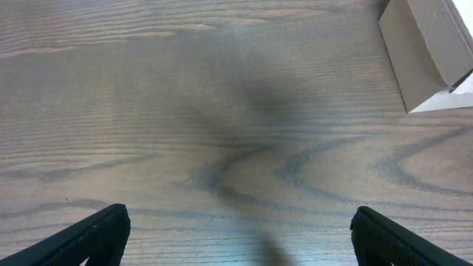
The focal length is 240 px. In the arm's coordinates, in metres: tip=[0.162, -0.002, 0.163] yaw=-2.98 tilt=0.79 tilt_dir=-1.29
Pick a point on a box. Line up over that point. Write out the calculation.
Box: pixel (426, 26)
Where the gripper would land: (255, 216)
Gap right in the picture ≈ 0.168 m
Gap up in the picture ≈ 0.171 m
Picture right, in the arm's axes = (cos(yaw), sin(yaw)) = (cos(-2.98), sin(-2.98)) = (-0.987, -0.161)
Picture up, in the arm's axes = (-sin(yaw), cos(yaw)) = (0.161, -0.987)
Move = gap right · picture right + gap up · picture up = 0.168 · (-0.987, -0.161) + 0.171 · (0.161, -0.987) = (-0.138, -0.196) m
Target = tip + move = (0.162, -0.002) + (-0.138, -0.196) = (0.024, -0.198) m
Length of the move = √((-0.138)² + (-0.196)²) = 0.240 m
Lined up to begin with (within 0.02 m)? 0.240 ≥ 0.02, so no
